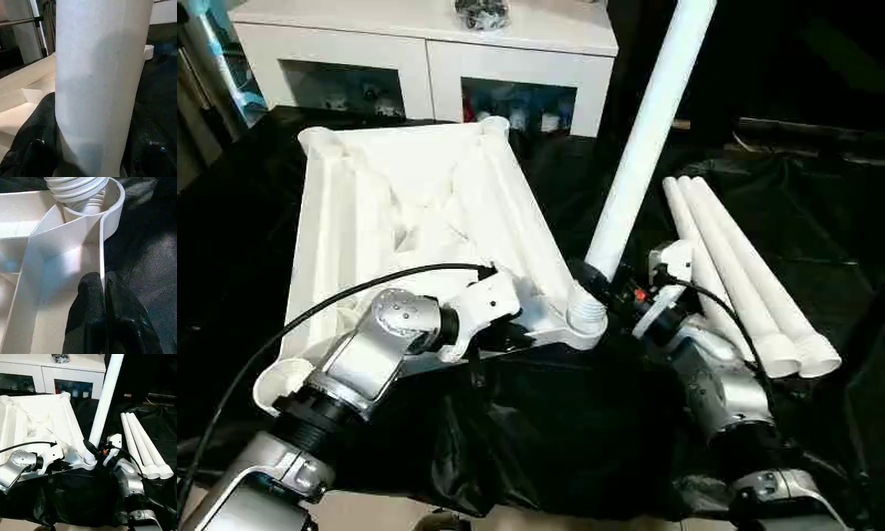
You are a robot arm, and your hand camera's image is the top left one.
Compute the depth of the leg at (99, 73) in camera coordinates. 6.0 centimetres
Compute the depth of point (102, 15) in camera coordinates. 5.4 centimetres
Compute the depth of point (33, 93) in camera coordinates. 33.3 centimetres
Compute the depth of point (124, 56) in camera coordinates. 6.0 centimetres
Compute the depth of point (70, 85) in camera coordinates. 6.4 centimetres
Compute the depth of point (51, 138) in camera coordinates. 6.6 centimetres
